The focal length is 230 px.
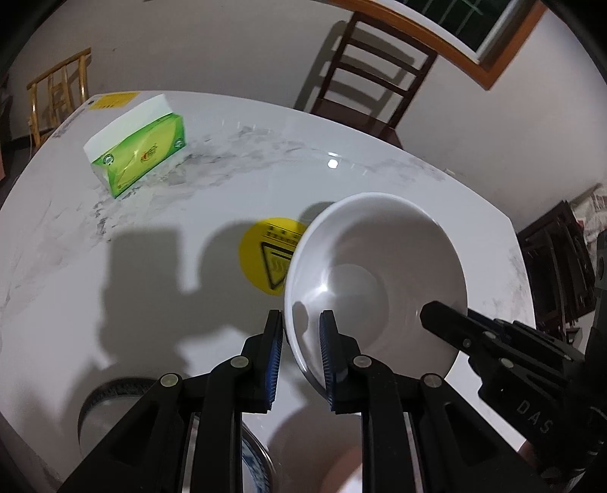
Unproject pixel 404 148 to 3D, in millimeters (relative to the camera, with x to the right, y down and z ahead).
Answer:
(526, -562, 1027)

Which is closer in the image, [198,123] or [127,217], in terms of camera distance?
[127,217]

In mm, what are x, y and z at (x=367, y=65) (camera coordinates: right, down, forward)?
(260, -778, 675)

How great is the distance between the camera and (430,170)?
45.2 centimetres

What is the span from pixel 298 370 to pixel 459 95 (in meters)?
1.209

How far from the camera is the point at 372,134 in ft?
2.392

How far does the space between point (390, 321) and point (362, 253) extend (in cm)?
5.4

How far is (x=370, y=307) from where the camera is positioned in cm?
15.9

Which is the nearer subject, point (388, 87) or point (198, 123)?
point (198, 123)

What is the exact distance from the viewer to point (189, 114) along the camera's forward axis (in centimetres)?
32.9

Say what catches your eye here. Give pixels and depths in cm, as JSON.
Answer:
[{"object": "white marble table", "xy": [152, 235], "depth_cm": 22.7}, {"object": "large white ceramic bowl", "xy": [376, 281], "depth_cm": 15.9}, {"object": "round yellow warning sticker", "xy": [266, 254], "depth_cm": 25.7}]

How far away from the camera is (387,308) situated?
6.29 inches

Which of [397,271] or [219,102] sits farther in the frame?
[219,102]

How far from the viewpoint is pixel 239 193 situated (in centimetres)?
28.2

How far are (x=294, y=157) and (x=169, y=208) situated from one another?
20.0cm

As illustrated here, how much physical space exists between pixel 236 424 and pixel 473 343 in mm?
113

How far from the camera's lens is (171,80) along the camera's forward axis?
69.6 centimetres

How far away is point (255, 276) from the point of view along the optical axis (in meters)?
0.243
